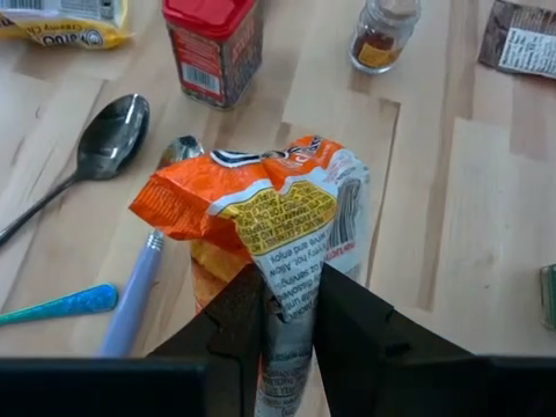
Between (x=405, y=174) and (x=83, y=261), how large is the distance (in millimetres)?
237

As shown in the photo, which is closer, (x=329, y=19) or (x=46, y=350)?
(x=46, y=350)

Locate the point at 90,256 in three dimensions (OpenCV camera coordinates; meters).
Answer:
(-0.127, 0.033, 0.244)

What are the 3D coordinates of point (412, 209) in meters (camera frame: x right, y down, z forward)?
(0.096, 0.001, 0.277)

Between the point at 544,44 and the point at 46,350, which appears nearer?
the point at 46,350

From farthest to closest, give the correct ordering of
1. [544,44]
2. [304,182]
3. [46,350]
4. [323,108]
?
[544,44] → [323,108] → [46,350] → [304,182]

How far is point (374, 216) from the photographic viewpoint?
272 mm

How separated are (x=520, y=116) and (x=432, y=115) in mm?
72

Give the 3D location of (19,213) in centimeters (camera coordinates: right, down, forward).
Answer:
(-18.2, 0.4, 24.9)

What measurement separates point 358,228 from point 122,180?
203 mm

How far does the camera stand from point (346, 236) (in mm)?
114

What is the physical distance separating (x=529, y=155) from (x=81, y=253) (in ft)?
1.11

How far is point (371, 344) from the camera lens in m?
0.06

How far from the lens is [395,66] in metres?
0.32

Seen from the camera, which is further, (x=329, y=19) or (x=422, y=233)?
(x=329, y=19)

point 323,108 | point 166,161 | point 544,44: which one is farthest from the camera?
point 544,44

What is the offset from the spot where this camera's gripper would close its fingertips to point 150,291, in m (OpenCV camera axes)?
(-0.086, 0.034, 0.130)

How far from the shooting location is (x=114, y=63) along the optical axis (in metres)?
0.30

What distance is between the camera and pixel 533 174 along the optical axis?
11.63 inches

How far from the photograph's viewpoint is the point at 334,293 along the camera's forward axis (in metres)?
0.08

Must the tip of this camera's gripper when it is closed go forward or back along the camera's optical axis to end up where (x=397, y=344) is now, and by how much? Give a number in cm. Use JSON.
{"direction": "back", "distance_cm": 4.7}

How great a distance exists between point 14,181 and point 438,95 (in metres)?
0.33

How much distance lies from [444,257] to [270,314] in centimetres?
21.1

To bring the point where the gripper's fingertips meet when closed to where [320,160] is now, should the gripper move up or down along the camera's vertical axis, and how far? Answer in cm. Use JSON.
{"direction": "up", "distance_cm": 3.4}

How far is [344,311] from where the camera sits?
2.95 inches

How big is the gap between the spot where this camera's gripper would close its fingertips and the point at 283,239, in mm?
23

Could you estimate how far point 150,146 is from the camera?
27.5 centimetres
